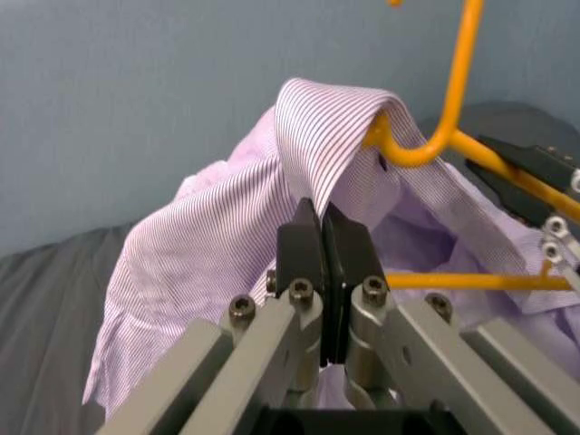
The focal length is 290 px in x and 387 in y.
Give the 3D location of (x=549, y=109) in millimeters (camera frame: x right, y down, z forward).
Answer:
(545, -175, 609)

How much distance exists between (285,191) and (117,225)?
62.6 centimetres

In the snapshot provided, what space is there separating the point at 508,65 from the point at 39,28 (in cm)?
89.6

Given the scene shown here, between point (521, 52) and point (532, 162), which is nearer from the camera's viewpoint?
point (532, 162)

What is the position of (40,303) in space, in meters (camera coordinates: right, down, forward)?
(-0.454, 0.113, 0.536)

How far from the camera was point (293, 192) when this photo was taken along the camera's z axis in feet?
0.555

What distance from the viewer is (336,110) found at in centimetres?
14.2

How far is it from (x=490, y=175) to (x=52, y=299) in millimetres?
682

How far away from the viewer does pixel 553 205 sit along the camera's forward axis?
22.0 centimetres

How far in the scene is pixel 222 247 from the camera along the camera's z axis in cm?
18.5

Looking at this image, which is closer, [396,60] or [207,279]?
[207,279]

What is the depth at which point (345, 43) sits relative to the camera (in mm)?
564

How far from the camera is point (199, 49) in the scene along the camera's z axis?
51.8cm

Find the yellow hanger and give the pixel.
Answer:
(455, 91)

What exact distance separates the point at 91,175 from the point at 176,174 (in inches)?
6.51

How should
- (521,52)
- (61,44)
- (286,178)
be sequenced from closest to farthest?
1. (286,178)
2. (61,44)
3. (521,52)

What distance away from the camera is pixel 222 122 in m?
0.596

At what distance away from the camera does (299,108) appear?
151 mm
